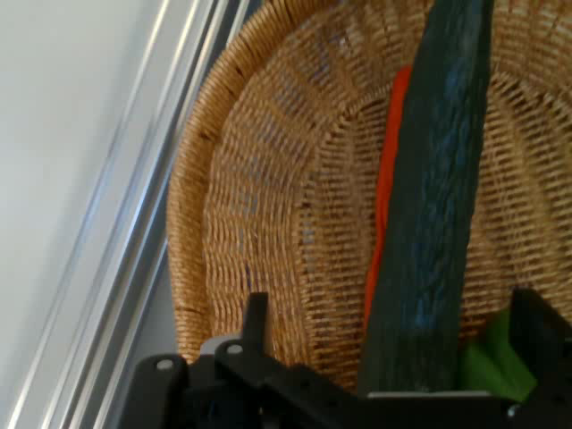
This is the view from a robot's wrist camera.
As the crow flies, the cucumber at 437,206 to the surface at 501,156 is 9.6cm.
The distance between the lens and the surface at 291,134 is 33.9cm.
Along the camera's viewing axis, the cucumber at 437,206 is 22.7cm out.
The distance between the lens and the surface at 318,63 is 32.2cm.
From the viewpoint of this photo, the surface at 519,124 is 30.1cm away.
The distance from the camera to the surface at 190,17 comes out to 45.6cm.
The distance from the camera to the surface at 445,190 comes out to 22.8cm.
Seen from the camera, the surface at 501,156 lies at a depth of 30.0cm.
